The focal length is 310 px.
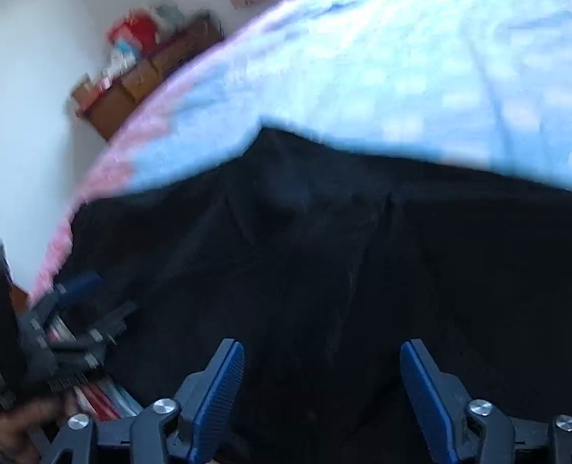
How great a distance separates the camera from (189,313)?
19.4cm

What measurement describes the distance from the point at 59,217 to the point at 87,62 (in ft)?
3.915

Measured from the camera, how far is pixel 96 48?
5.959 feet

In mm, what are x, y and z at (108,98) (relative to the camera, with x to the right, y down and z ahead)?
(-1137, -864, 1627)

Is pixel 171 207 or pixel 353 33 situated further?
pixel 353 33

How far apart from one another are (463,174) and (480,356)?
0.096 meters

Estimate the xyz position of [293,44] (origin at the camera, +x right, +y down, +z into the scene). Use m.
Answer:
(0.004, -0.348, 0.506)

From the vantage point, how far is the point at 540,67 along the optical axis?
0.572 feet

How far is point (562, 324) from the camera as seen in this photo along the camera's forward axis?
82 millimetres

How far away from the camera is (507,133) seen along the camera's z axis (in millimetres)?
151

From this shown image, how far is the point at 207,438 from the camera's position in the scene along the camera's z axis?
0.227 ft

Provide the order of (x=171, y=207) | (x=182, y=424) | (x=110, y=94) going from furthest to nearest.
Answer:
(x=110, y=94), (x=171, y=207), (x=182, y=424)

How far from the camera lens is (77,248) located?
33.3 cm

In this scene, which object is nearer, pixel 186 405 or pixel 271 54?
pixel 186 405

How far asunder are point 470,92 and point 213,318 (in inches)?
9.62

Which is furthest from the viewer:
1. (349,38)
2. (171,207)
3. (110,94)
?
(110,94)

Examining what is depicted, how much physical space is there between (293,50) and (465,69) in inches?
13.24

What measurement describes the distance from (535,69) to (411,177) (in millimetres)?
178

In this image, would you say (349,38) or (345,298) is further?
(349,38)

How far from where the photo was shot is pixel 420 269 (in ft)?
0.413

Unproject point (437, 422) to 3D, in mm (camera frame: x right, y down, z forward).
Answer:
(39, 50, 64)

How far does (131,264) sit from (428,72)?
32.4 cm

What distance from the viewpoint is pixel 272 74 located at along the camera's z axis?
0.427 metres
